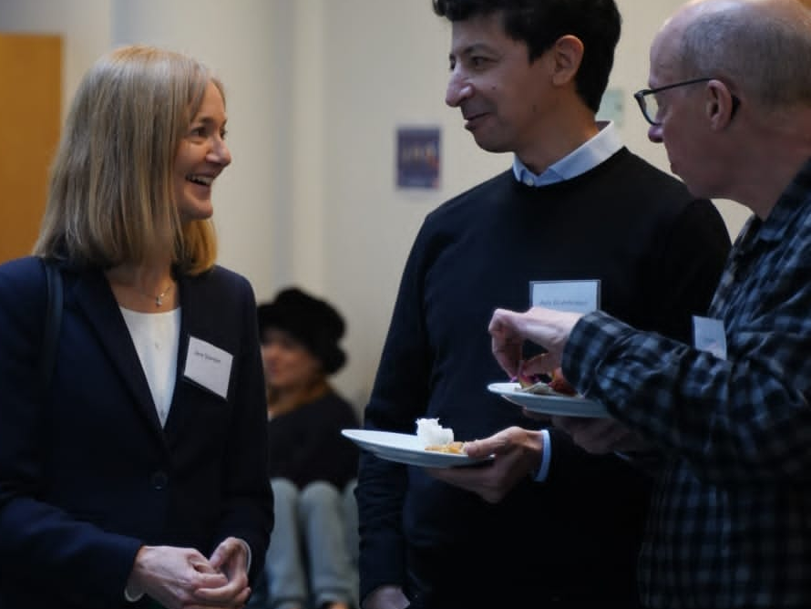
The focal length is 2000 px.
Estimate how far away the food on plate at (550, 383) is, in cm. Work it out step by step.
Endpoints: (518, 381), (574, 390)
Real size ≈ 6.9 cm
Size in the image = sqrt((574 - 518)^2 + (390 - 381)^2) = 57 px
Distance from the camera = focal length * real size / size in the image = 2000 * 6.9 / 57 = 242.1 cm
